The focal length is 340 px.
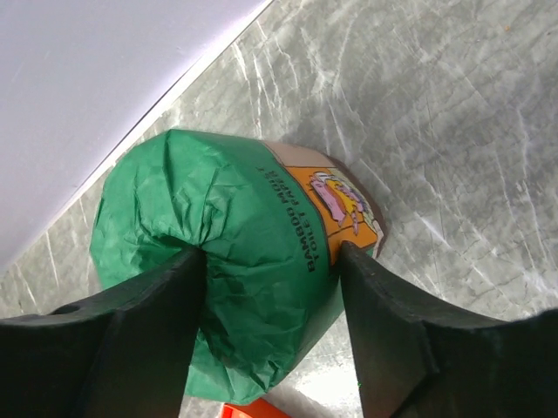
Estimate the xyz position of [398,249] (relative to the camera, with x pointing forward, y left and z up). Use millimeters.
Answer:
(197, -65, -24)

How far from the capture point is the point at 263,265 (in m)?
0.11

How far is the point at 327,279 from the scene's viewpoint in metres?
0.12

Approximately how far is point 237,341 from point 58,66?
0.18m

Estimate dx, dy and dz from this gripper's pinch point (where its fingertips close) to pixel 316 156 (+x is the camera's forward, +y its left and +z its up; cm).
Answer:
(2.7, -2.1, 4.5)

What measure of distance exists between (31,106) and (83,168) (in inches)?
4.14

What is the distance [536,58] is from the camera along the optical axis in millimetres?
156

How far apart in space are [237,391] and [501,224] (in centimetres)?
14.7

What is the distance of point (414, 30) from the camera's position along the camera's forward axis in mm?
179

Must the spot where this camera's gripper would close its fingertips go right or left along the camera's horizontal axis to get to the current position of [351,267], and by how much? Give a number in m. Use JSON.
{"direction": "right", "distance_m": 0.029}

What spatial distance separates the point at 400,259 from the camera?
0.648ft

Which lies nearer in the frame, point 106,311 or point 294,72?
point 106,311

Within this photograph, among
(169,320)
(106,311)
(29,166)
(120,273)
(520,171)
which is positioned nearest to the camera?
(106,311)

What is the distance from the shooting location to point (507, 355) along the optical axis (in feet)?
0.14

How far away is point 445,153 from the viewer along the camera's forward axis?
179 mm

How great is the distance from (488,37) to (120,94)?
22.8 centimetres

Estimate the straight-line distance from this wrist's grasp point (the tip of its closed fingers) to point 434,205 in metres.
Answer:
0.10

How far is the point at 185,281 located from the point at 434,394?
0.08 meters

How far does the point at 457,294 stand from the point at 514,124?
0.09m

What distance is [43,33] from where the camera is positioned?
0.17 meters

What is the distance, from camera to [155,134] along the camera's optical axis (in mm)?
278

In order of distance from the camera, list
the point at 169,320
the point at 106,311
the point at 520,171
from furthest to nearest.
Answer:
the point at 520,171, the point at 169,320, the point at 106,311

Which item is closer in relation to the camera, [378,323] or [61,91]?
[378,323]

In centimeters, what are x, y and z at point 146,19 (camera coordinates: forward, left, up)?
(19.1, 7.8, 10.6)

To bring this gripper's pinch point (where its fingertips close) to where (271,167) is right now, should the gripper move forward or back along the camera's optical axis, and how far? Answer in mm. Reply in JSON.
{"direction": "back", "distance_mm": 25}

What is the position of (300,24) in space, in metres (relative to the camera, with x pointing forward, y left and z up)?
(0.208, -0.009, 0.112)

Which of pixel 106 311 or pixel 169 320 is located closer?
pixel 106 311
